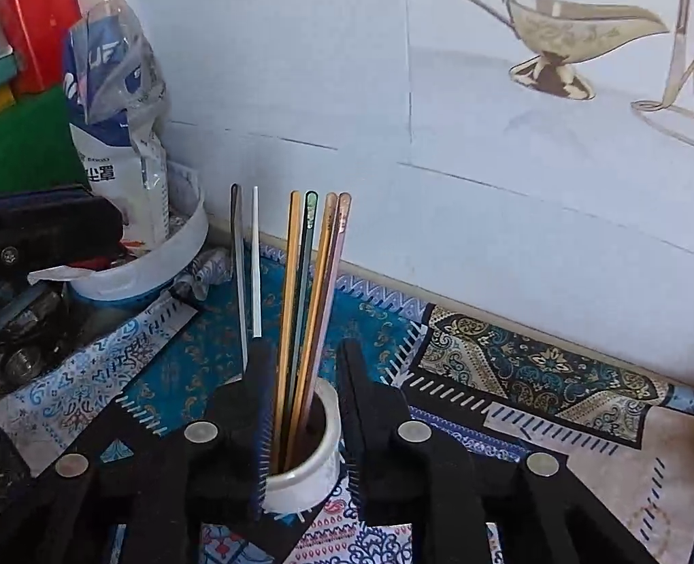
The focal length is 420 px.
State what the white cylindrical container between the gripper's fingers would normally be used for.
It is normally used to hold things upright, such as chopsticks or other utensils.
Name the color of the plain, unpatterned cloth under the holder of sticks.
The cloth isn't plain; it's patterned and multicolored.
Is it the patterned cloth near (551, 384) or the spot at (292, 557) that's farther from the camera?
patterned cloth near (551, 384)
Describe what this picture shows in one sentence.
A black two-fingered gripper is positioned around a white cup holding several chopstick-like sticks, on a patterned cloth beside a pale wall.
